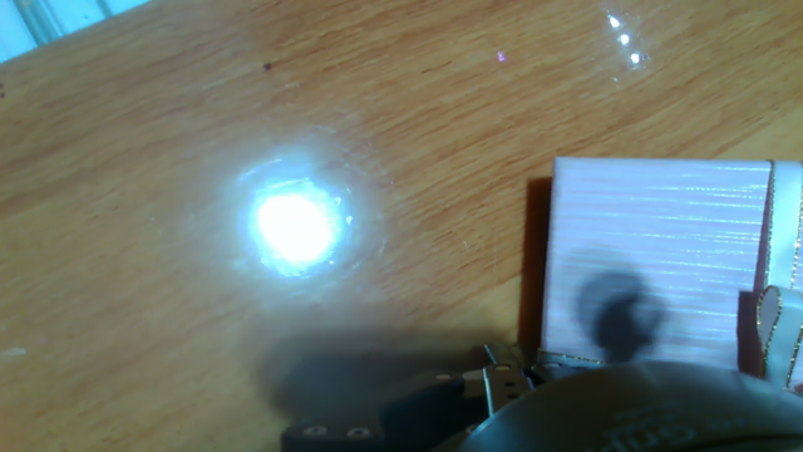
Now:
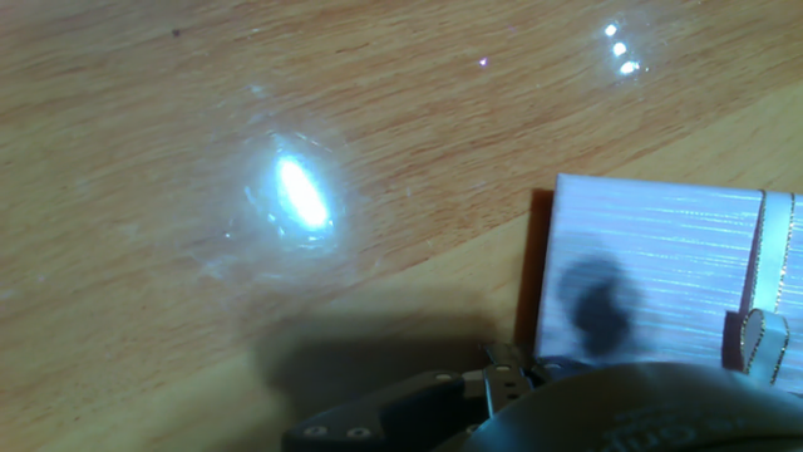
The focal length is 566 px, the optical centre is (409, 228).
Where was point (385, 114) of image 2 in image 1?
[474, 131]
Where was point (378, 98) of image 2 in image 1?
[465, 115]
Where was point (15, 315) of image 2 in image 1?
[134, 358]
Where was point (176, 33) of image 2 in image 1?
[267, 67]
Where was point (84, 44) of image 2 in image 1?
[181, 84]
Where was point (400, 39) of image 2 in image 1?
[482, 55]
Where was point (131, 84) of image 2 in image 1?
[229, 121]
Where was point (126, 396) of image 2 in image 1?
[247, 430]
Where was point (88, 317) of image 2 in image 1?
[205, 354]
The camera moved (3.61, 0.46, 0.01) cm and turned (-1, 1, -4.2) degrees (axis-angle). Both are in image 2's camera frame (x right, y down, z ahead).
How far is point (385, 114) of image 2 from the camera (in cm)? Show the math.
Same point in image 1: (474, 131)
Lens distortion: small
With the camera's turn undone = (474, 131) rotated by (1, -1, 4.2) degrees = (471, 126)
Parallax in x = 471 - 385 = 86 px
Pixels from centre = 471 - 409 = 62 px
Depth = (focal length * move right - pixels from centre * move ahead) / parallax = (566 * 3.61 - 62 * 0.01) / 86 = (2043.26 - 0.62) / 86 = 2042.64 / 86 = 23.8 cm
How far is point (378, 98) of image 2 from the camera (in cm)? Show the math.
Same point in image 1: (465, 115)
Lens distortion: small
With the camera's turn undone = (465, 115) rotated by (1, -1, 4.2) degrees = (464, 109)
Parallax in x = 464 - 378 = 86 px
Pixels from centre = 464 - 409 = 55 px
Depth = (focal length * move right - pixels from centre * move ahead) / parallax = (566 * 3.61 - 55 * 0.01) / 86 = (2043.26 - 0.55) / 86 = 2042.71 / 86 = 23.8 cm
